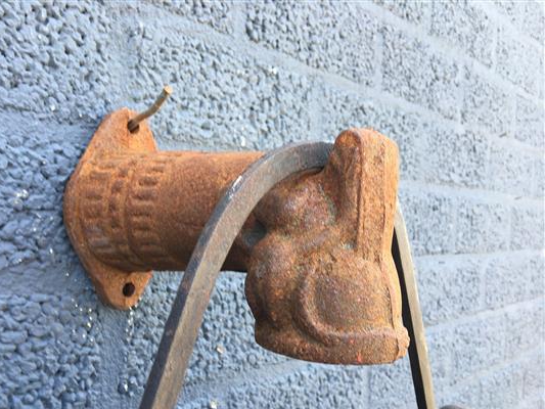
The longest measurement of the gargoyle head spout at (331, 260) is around 10.4 centimeters.
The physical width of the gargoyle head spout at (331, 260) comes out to 6.3 centimeters.
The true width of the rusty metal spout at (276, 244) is 8.3 centimeters.
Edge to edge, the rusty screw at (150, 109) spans 0.5 centimeters.
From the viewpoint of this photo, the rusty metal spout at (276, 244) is 48.9 centimeters away.
